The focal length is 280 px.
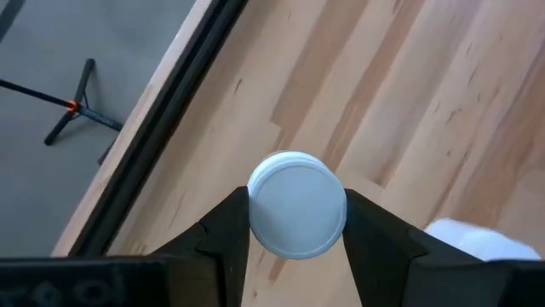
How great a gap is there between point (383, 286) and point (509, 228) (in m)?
0.22

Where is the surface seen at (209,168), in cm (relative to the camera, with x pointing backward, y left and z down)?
(-24.0, 5.7, 1.1)

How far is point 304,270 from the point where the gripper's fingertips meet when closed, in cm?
14.1

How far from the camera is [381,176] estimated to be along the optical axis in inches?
9.09

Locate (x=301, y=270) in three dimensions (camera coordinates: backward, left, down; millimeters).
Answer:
(-228, -22, 95)

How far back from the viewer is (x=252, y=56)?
24.7 cm

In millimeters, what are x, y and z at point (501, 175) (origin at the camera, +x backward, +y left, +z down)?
(-225, -187, 16)

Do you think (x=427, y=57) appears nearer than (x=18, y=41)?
Yes

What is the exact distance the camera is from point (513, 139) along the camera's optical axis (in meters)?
0.23

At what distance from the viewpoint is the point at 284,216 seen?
96 mm

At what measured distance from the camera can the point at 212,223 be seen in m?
0.07

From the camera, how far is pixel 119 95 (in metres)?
1.18

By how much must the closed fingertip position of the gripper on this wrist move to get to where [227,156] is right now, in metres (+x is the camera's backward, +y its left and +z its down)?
(-0.131, 0.051, -0.019)

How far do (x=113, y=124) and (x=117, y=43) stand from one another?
0.36m

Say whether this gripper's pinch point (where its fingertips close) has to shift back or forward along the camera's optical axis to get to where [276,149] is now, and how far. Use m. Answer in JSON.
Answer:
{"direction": "forward", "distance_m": 0.129}

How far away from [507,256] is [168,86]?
0.27m

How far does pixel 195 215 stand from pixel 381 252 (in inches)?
7.57

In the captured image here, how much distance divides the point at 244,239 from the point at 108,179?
19.5cm

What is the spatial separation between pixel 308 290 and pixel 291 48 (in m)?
0.21

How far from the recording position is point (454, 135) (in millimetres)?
230

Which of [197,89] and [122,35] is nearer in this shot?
[197,89]

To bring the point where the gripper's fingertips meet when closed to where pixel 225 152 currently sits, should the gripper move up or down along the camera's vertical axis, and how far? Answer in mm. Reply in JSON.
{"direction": "up", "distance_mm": 22}

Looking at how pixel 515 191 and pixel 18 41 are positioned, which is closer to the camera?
pixel 515 191

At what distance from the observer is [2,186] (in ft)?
3.88

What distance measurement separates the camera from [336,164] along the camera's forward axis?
23.4 cm
